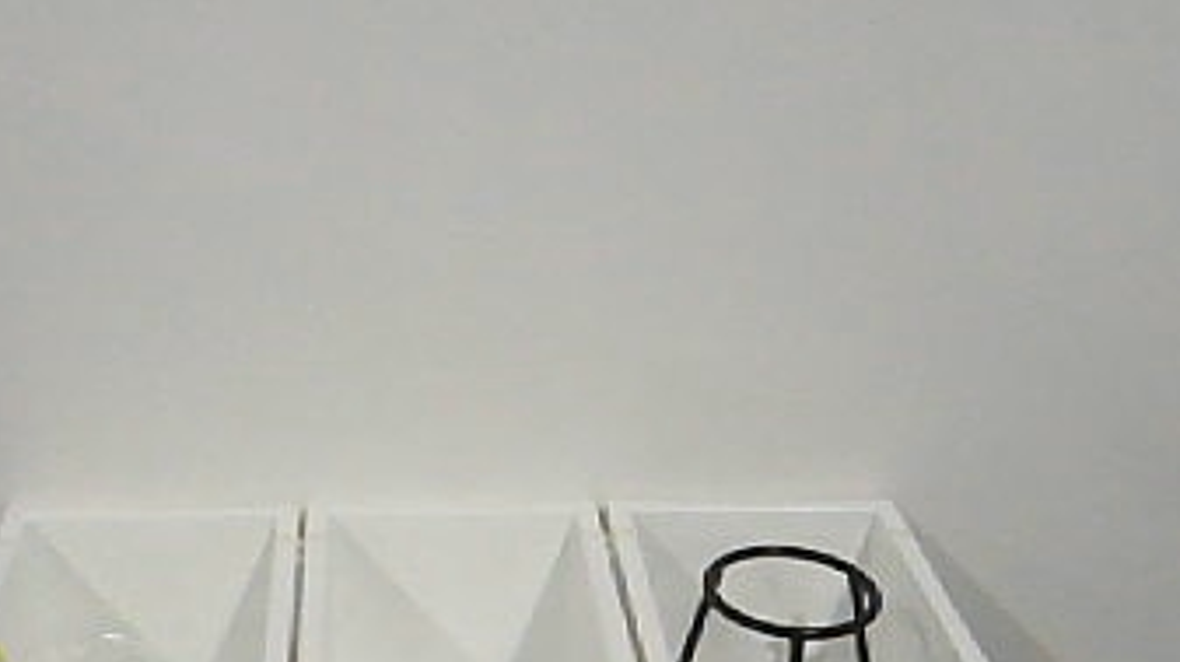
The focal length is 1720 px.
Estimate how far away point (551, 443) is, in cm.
90.2
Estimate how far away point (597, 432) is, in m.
0.899
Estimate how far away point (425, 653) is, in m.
0.938
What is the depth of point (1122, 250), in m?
0.876
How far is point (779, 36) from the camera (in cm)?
81.9
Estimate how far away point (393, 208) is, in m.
0.849
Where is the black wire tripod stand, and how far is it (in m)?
(849, 628), 0.935 m
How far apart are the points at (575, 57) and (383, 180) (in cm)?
11.0
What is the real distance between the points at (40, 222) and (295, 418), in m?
0.163
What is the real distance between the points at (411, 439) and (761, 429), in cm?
18.2
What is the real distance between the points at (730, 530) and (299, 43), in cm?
33.4
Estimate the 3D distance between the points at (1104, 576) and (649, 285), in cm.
31.3
